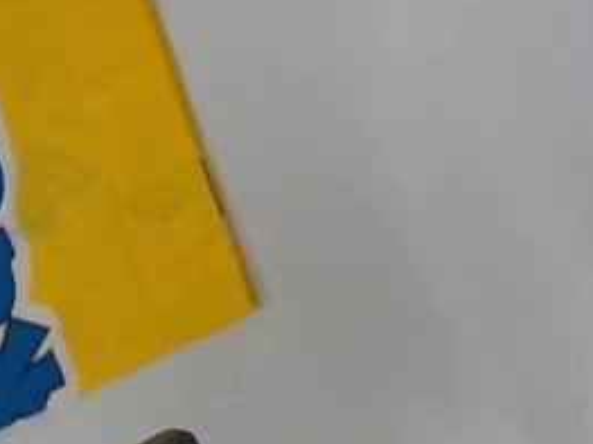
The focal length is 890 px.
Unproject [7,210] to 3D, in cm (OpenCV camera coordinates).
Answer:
(-12.9, -0.4, 43.7)

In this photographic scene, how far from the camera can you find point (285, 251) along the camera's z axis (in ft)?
1.275

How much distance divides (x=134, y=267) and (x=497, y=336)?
0.165 m

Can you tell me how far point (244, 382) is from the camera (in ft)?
1.267

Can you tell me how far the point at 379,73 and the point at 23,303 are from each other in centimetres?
19.2

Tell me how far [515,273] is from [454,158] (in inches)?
2.16

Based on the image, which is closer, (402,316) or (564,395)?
(564,395)

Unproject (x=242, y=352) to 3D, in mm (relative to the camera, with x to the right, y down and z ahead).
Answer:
(-23, 57, 389)

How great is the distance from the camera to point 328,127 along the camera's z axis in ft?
1.280

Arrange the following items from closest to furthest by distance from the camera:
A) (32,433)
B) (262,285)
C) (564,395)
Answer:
(564,395)
(262,285)
(32,433)

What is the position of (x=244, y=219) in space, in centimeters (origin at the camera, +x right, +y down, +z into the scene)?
(-2.1, 0.0, 39.7)

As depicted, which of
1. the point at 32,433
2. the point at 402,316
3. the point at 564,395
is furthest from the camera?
the point at 32,433

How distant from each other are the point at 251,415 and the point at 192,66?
157 millimetres

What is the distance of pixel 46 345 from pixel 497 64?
0.774 ft

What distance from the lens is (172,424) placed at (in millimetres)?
395

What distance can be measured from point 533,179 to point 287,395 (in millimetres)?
138

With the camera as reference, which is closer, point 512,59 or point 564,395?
point 564,395

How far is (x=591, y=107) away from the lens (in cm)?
35.2

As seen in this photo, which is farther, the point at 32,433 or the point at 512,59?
the point at 32,433

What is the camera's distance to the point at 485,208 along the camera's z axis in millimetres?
361

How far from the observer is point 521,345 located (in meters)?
0.347

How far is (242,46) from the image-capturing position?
0.409 meters

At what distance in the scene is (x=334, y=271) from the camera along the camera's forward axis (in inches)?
14.94
